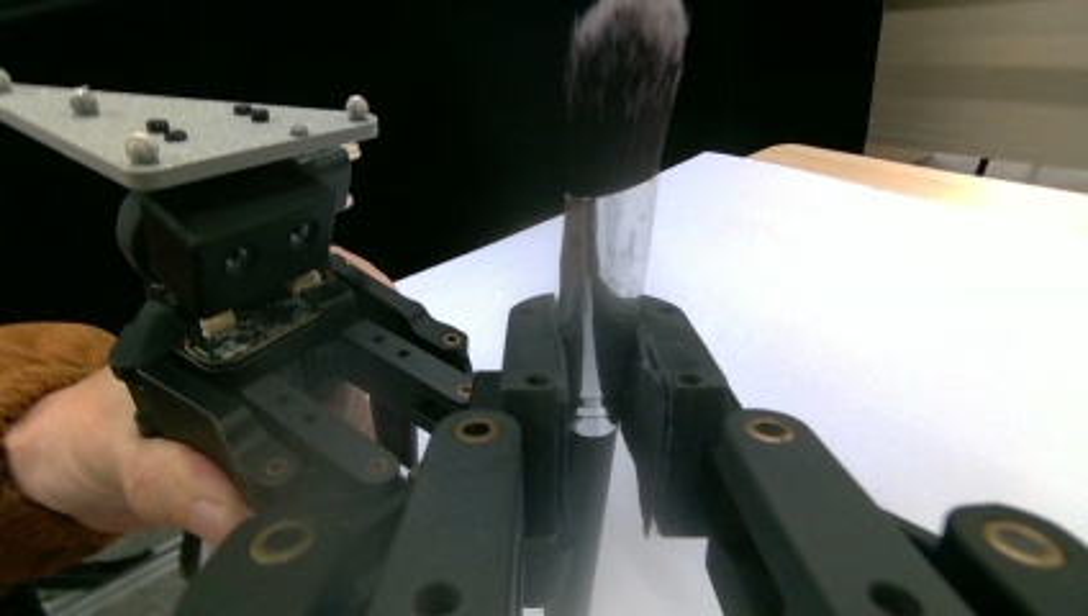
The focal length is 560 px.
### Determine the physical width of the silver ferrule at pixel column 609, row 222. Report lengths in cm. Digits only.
1

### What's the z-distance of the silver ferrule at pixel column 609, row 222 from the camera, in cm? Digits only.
8

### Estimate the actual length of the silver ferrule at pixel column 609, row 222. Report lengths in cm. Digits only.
4

